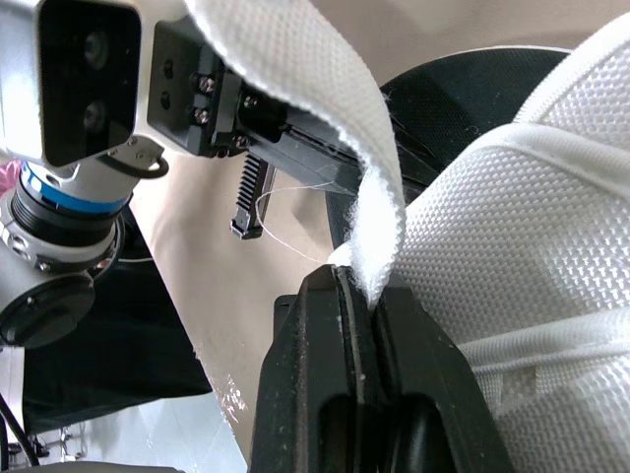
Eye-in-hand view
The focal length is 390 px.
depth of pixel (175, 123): 128 mm
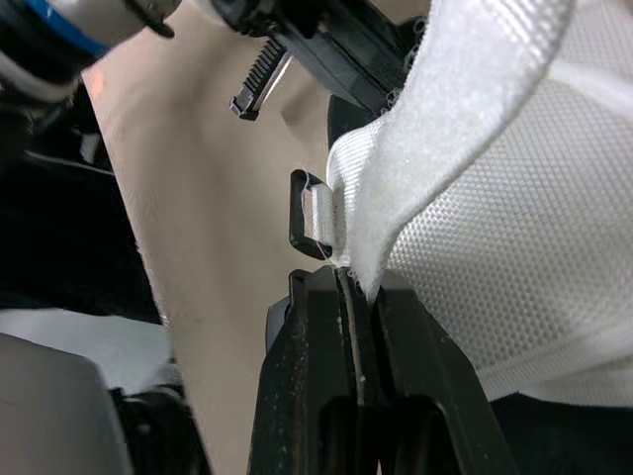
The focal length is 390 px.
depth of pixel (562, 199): 92 mm
